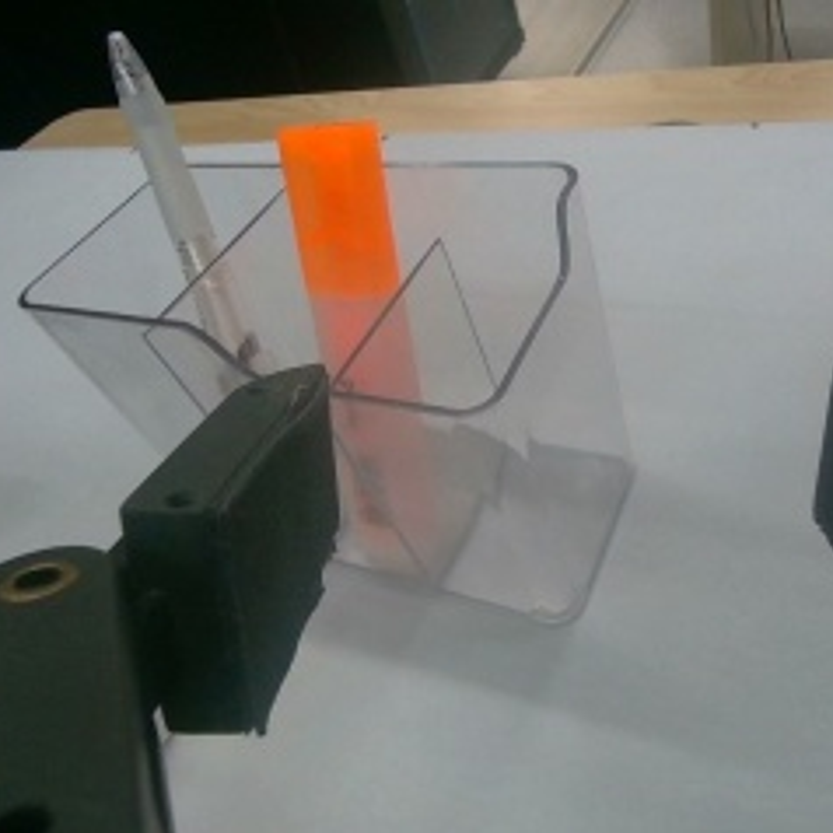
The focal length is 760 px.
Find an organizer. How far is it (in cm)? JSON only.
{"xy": [481, 435], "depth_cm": 14.6}
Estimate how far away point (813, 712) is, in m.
0.174
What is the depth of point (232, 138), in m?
0.530
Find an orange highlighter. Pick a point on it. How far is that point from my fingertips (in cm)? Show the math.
Where the fingertips would meet: at (584, 464), depth ≈ 11.2 cm
Orange highlighter: at (330, 152), depth ≈ 17.0 cm
Forward = object depth - fingertip depth = 17.0 - 11.2 = 5.8 cm
Right of the fingertips ≈ -5.2 cm
Down from the fingertips ≈ -6.7 cm
Distance = sqrt(forward^2 + right^2 + down^2) = sqrt(5.8^2 + (-5.2)^2 + (-6.7)^2) = 10.3 cm
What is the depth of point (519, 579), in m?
0.190
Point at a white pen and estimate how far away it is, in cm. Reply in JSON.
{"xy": [141, 103], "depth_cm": 19.7}
